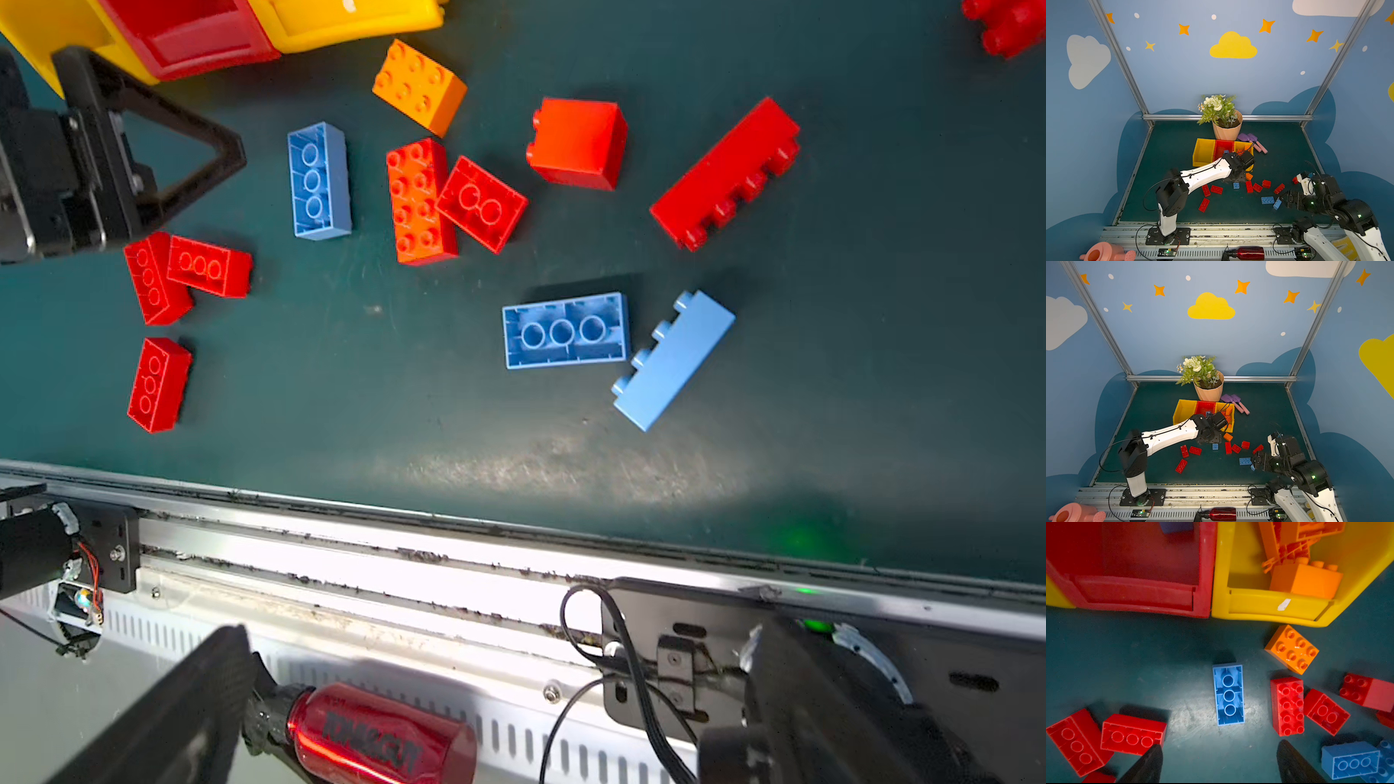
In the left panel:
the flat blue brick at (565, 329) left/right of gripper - Right
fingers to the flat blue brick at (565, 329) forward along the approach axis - 18.5 cm
